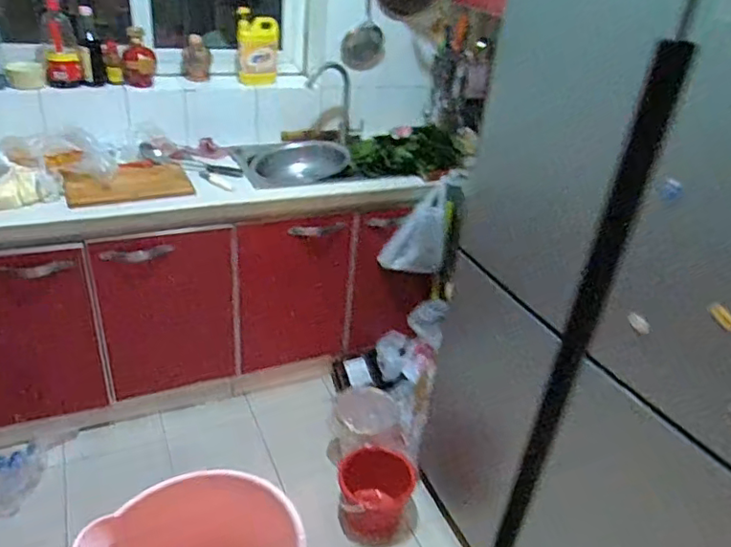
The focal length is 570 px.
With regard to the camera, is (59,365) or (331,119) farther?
(331,119)

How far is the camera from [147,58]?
1.539 m

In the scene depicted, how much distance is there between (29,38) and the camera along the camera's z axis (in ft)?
4.612

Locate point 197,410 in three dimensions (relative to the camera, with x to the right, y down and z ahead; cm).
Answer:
(-50.7, 41.4, 172.6)

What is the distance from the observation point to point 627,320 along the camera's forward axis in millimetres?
928

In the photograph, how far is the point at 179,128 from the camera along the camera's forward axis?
162.4cm

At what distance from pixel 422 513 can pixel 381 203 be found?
87.3cm

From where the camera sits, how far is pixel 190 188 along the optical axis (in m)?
1.479

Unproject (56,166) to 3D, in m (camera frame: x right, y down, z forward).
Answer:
(-0.719, -0.249, 1.333)

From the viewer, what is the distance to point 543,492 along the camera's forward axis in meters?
1.240

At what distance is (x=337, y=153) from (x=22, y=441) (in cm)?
113.2

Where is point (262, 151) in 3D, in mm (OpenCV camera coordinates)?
(-315, -374, 1754)

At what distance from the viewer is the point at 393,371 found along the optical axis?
6.366 feet

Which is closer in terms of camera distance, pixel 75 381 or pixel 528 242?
pixel 528 242

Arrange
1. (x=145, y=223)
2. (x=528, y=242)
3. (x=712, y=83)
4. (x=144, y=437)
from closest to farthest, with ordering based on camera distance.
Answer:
(x=712, y=83) < (x=528, y=242) < (x=145, y=223) < (x=144, y=437)

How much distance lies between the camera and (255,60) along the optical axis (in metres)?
1.614

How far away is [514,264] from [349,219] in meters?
0.628

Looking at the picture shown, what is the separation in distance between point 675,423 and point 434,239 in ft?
3.188

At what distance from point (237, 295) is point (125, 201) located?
40.4 centimetres

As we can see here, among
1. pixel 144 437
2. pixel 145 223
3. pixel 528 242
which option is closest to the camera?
pixel 528 242

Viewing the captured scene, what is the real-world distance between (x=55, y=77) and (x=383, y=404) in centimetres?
124.2

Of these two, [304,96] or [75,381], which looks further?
[304,96]

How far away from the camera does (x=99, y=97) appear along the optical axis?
1.527 m
